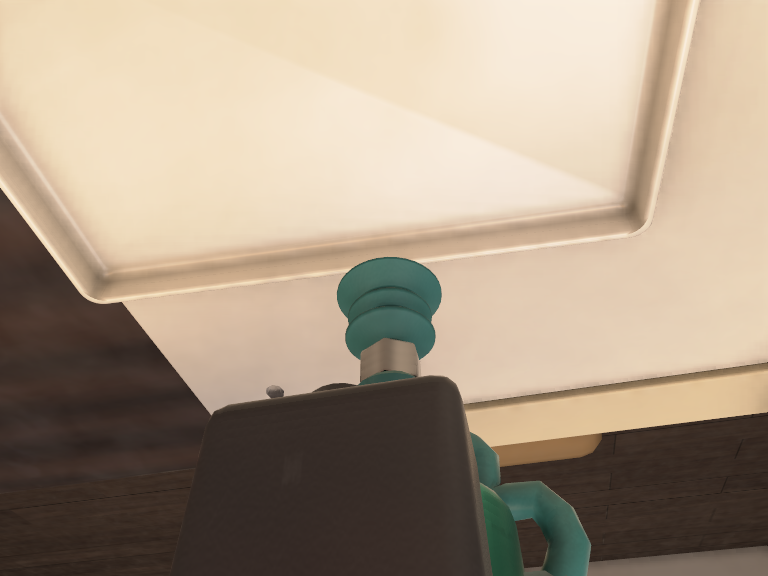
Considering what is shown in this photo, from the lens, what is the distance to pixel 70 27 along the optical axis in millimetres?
182

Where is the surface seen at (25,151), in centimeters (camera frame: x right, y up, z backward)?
(-13.4, 5.1, -21.3)

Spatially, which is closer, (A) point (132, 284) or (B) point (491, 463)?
(B) point (491, 463)

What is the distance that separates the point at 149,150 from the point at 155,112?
1.7cm

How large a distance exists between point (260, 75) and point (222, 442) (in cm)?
15.9

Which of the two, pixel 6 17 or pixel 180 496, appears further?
pixel 180 496

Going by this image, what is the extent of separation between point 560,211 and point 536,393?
0.437ft

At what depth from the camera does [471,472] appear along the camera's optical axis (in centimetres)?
6.0

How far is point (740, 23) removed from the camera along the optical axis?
0.610 feet

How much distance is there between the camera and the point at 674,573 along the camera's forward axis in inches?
97.23

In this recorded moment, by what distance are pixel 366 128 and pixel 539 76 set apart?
2.48 inches

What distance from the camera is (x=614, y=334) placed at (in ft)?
0.964

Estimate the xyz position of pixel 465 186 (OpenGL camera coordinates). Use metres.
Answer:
(0.032, 0.040, -0.227)

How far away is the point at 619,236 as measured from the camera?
22.6cm

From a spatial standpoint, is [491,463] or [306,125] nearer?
[491,463]

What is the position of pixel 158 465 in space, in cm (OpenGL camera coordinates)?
(-15.3, -12.0, -38.5)

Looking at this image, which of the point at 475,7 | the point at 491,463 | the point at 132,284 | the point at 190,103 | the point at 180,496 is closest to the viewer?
the point at 491,463

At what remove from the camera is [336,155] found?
216mm

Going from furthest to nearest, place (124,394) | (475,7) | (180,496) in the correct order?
(180,496)
(124,394)
(475,7)

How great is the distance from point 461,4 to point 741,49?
0.097 meters

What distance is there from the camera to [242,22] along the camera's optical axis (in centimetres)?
18.2

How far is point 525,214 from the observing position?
0.776 ft

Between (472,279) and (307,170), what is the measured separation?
9.4 centimetres
